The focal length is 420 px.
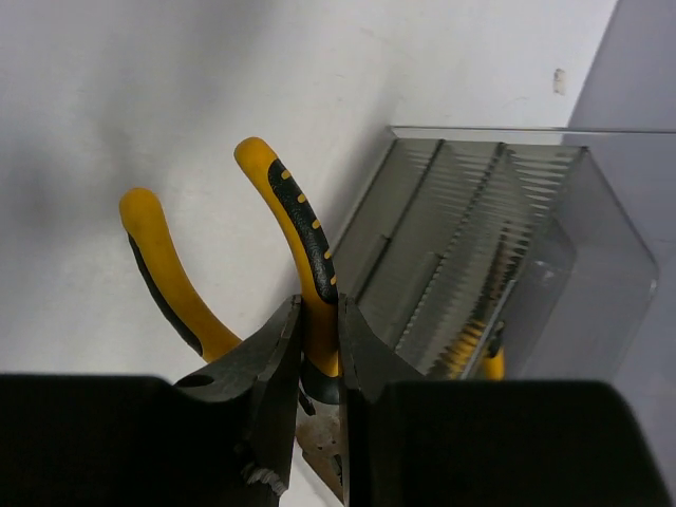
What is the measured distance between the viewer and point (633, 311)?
339 mm

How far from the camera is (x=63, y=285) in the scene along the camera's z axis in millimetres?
236

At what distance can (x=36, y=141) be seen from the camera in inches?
8.34

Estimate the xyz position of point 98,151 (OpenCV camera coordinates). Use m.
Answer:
(-0.134, -0.061, 0.229)

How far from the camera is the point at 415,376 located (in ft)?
0.25

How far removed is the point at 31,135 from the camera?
0.21 meters

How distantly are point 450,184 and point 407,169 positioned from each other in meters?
0.05

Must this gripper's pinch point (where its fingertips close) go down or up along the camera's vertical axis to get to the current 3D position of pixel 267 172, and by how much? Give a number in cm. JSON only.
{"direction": "up", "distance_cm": 4.4}

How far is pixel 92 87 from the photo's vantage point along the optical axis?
22.0 cm

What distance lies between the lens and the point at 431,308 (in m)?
0.25

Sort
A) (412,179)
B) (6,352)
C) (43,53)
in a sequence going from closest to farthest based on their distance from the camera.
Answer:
1. (43,53)
2. (6,352)
3. (412,179)

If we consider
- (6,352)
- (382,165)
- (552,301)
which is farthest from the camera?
(552,301)

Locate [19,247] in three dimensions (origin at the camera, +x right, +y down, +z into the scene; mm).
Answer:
(-171, -7, 219)

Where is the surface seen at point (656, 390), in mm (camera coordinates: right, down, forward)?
(246, 101, 316)

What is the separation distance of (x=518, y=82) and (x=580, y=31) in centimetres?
12.6

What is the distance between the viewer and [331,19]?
11.38 inches

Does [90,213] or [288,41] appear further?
[288,41]

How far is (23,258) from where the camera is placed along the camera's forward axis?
22.2 centimetres

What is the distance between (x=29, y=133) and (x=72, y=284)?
0.277 ft

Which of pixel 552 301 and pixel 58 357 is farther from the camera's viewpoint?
pixel 552 301

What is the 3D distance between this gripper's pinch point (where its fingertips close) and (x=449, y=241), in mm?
138

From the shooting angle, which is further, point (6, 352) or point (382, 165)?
point (382, 165)

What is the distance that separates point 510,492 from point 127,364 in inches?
11.32

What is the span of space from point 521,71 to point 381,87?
0.19 metres

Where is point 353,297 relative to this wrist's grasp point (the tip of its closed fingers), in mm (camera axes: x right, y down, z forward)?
(17, 10, 145)

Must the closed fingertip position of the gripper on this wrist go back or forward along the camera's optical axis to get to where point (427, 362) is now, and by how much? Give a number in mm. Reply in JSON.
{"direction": "forward", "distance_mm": 85}

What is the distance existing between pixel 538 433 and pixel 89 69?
26.3cm
